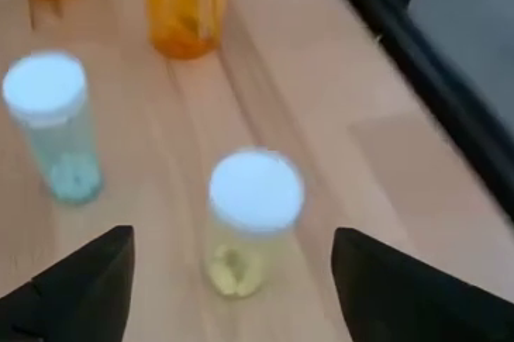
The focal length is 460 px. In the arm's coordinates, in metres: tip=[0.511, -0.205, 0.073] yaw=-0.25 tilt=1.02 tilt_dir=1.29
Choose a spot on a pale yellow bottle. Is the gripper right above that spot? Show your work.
Pale yellow bottle: pixel (247, 223)
Spot straight below the gripper: (214, 341)
Error right in the image: about 0.004 m
Error up in the image: about 0.011 m
Image right, in the arm's axes = (cos(yaw), sin(yaw)) = (cos(-0.25), sin(-0.25)) = (0.969, -0.247)
Image up, in the arm's axes = (-sin(yaw), cos(yaw)) = (0.247, 0.969)
Move = error right * image right + error up * image up = 0.004 * (0.969, -0.247) + 0.011 * (0.247, 0.969) = (0.007, 0.010) m
Target = tip + move = (0.511, -0.205) + (0.007, 0.010) = (0.518, -0.195) m
Length of the move = sqrt(0.007^2 + 0.010^2) = 0.012 m
Lined up (within 0.02 m)? 0.012 < 0.02, so yes
